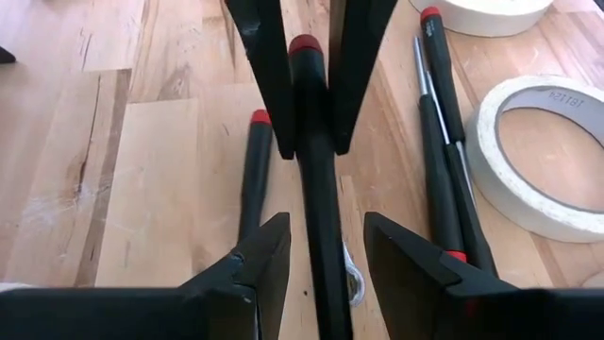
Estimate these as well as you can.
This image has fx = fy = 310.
displacement to the screwdriver seen at (x=445, y=230), fingertip origin, gripper axes
(Unit: inches)
=> right by 2.3 in; down by 0.8 in; forward by 1.3 in
